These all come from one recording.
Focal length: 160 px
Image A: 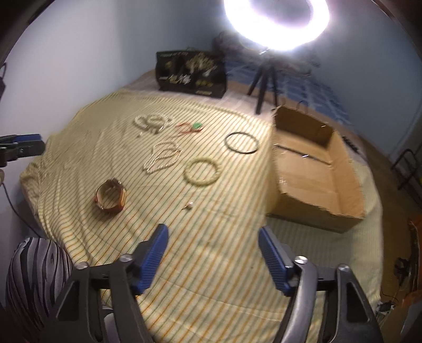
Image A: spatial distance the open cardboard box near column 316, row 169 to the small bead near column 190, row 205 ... 27 centimeters
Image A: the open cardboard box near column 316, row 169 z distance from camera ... 29 centimeters
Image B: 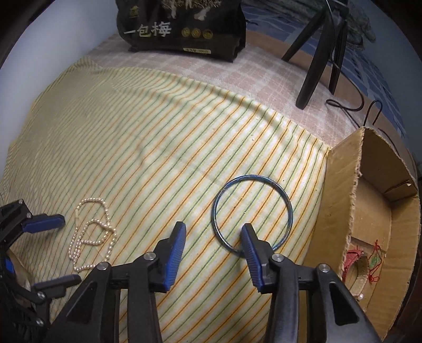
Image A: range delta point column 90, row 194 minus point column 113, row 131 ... -10 centimeters
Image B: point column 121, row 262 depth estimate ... 12 centimeters
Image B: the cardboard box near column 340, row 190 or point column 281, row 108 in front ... the cardboard box near column 340, row 190
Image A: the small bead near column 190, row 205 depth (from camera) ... 23 centimeters
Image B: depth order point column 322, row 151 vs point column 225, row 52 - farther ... point column 225, row 52
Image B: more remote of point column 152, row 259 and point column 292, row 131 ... point column 292, row 131
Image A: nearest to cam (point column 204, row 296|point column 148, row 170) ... point column 204, row 296
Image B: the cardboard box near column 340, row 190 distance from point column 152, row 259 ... 13 centimeters
